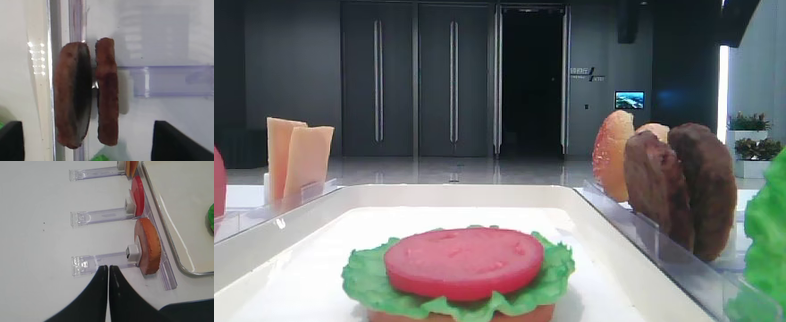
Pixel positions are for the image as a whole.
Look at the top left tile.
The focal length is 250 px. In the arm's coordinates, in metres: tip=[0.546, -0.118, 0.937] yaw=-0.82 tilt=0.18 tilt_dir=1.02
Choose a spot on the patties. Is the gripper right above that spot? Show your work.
Patties: at (76, 94)
Going straight down, the gripper lands at: (92, 86)
Offset right in the image ≈ -0.012 m
Offset up in the image ≈ 0.003 m
Image right, in the arm's axes = (cos(yaw), sin(yaw)) = (cos(-0.82), sin(-0.82)) = (0.682, -0.731)
Image up, in the arm's axes = (-sin(yaw), cos(yaw)) = (0.731, 0.682)
Move = offset right × image right + offset up × image up = -0.012 × (0.682, -0.731) + 0.003 × (0.731, 0.682) = (-0.006, 0.011) m
Goal = tip + move = (0.546, -0.118) + (-0.006, 0.011) = (0.540, -0.107) m
Length of the move = √((-0.006)² + 0.011²) = 0.013 m
Lined up (within 0.02 m)? 0.013 < 0.02, so yes
